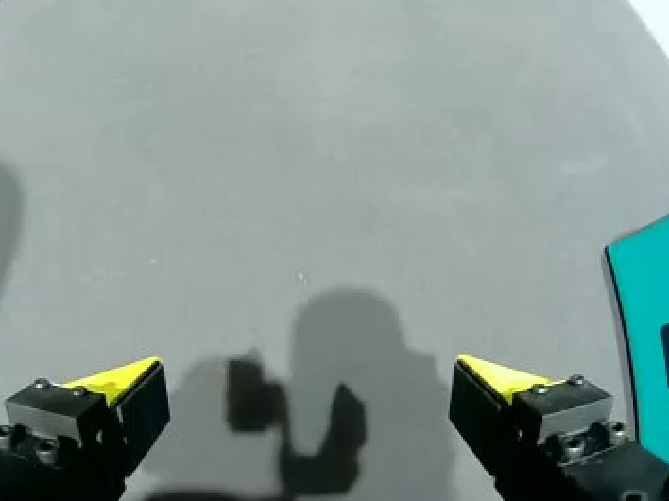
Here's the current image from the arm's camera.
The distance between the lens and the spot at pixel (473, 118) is 31.4cm.
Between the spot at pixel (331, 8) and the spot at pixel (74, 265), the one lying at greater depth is the spot at pixel (331, 8).
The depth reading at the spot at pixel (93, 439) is 6.3cm.
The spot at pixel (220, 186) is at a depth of 26.8cm.
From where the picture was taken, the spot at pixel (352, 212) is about 27.5cm away.
